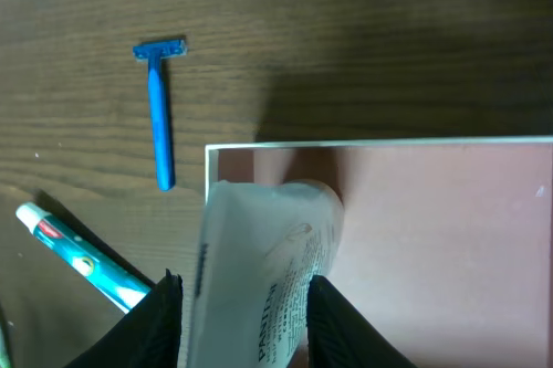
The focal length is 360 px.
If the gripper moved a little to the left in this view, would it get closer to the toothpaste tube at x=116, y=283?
yes
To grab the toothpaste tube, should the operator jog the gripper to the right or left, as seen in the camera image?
left
